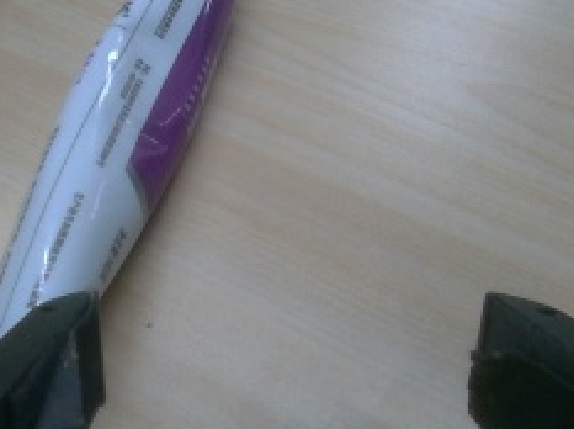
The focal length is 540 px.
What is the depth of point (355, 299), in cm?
15.1
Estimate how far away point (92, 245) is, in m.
0.132
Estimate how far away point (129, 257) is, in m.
0.160
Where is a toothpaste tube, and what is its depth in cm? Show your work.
Pixel: (117, 144)
Edges: (46, 156), (158, 201)
Span in pixels = sqrt((158 - 46)^2 + (201 - 156)^2) = 121 px
Real span: about 3.2 cm
Distance = focal length * real span / span in pixels = 540 * 3.2 / 121 = 14.3 cm
